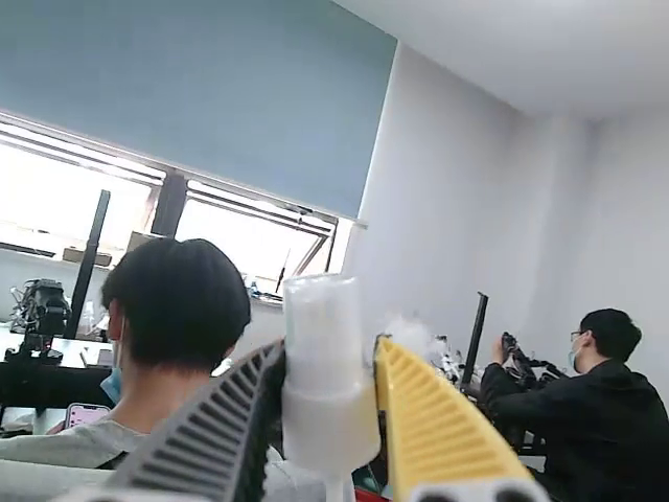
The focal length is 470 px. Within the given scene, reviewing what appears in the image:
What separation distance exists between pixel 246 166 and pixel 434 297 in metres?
1.687

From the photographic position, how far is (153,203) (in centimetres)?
272.1

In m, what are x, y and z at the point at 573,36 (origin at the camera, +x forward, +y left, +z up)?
(2.679, -1.345, 1.219)

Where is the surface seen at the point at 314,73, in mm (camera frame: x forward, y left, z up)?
(2893, 134, 1086)

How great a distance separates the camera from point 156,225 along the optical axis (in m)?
2.709

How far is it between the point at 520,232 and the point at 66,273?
9.677 ft

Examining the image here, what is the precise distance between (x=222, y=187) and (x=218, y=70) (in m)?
0.653

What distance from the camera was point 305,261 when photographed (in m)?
3.188

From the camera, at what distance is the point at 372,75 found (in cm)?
306.8

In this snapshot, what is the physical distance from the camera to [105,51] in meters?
2.413

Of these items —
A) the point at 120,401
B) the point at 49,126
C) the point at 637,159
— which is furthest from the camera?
the point at 637,159

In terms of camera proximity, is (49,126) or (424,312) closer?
(49,126)

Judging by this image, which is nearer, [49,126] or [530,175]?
[49,126]

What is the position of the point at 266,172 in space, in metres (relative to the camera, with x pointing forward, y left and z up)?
(2.823, 0.419, 0.475)

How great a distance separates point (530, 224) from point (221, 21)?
2430mm

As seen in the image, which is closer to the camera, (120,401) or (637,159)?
(120,401)

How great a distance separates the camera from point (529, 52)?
2947 millimetres

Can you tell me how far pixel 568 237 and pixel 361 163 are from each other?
4.878ft

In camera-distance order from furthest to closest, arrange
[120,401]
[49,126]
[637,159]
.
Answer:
[637,159], [49,126], [120,401]

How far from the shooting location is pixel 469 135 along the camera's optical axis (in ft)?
11.584

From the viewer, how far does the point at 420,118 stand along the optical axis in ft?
10.933

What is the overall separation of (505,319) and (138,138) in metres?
2.639

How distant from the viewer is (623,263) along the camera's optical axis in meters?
2.871
